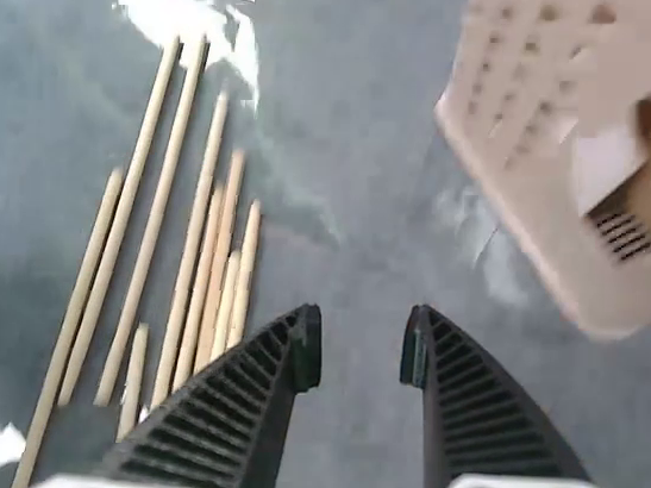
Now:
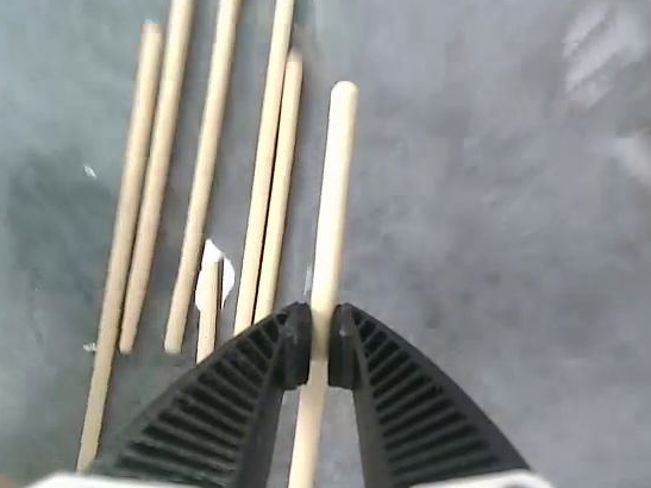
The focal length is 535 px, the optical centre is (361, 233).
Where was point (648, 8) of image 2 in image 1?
[452, 160]
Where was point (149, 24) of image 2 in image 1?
[115, 170]
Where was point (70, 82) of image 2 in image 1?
[51, 207]
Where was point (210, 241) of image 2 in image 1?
[142, 321]
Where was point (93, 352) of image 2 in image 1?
[33, 415]
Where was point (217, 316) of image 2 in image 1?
[140, 379]
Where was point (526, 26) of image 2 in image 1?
[375, 171]
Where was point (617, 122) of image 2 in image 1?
[439, 230]
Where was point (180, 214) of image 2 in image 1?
[120, 300]
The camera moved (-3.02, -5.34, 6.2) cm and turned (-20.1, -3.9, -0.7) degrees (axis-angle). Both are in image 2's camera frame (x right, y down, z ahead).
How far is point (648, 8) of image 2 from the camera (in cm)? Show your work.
In image 1: (452, 160)
Lens distortion: small
Corrected for the turn = (452, 160) rotated by (20.1, 3.9, 0.7) degrees = (506, -51)
Parallax in x = 506 - 648 = -142 px
Pixels from centre = 506 - 361 = 145 px
Depth = (focal length * move right - pixels from centre * move ahead) / parallax = (535 * (-3.02) - 145 * 6.2) / (-142) = (-1615.7 - 899) / (-142) = -2514.7 / (-142) = 17.7 cm
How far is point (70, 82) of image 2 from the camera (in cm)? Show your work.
In image 1: (51, 207)
Lens distortion: small
Corrected for the turn = (51, 207) rotated by (20.1, 3.9, 0.7) degrees = (76, 8)
Parallax in y = 8 - 82 = -74 px
Pixels from centre = 8 - 233 = -225 px
Depth = (focal length * move down - pixels from centre * move ahead) / parallax = (535 * (-5.34) - (-225) * 6.2) / (-74) = (-2856.9 - (-1395)) / (-74) = -1461.9 / (-74) = 19.8 cm
